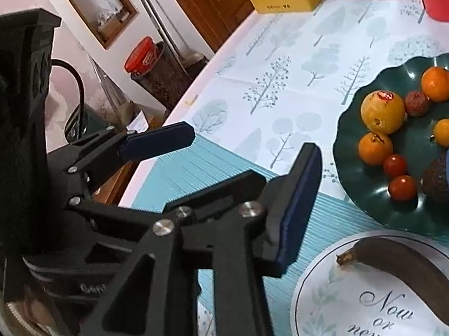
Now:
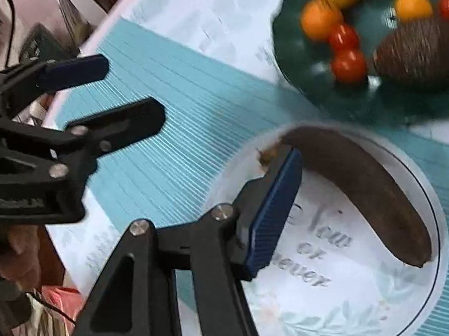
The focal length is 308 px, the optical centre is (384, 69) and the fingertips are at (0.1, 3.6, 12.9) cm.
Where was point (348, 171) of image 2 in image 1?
[406, 265]
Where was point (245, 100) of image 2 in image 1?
[318, 214]
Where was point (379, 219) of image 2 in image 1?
[430, 297]
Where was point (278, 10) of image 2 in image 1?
[336, 136]
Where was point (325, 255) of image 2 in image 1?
[394, 325]
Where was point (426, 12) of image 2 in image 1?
out of view
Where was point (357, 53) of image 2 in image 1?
[407, 177]
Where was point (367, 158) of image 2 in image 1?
[419, 256]
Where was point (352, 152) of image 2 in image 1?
[408, 252]
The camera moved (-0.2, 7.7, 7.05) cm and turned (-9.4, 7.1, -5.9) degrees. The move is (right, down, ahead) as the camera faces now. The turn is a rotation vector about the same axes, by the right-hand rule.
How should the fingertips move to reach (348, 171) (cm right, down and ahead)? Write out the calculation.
In image 1: (406, 265)
Lens distortion: too large to triangulate
Depth by eye ≈ 19.9 cm
Right of the camera ≈ -2.4 cm
Down from the camera ≈ 6.9 cm
Offset = (right, down, depth) - fingertips = (-2.4, 6.9, 19.9) - (0.1, 3.6, 12.9) = (-2.5, 3.3, 7.0) cm
Would closing now pinch that exact spot? no
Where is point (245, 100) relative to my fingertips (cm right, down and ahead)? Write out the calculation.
In image 1: (318, 214)
Lens distortion: too large to triangulate
Depth by eye ≈ 27.3 cm
Right of the camera ≈ -13.3 cm
Down from the camera ≈ 2.9 cm
Offset = (right, down, depth) - fingertips = (-13.3, 2.9, 27.3) - (0.1, 3.6, 12.9) = (-13.4, -0.7, 14.4) cm
Would closing now pinch that exact spot? no
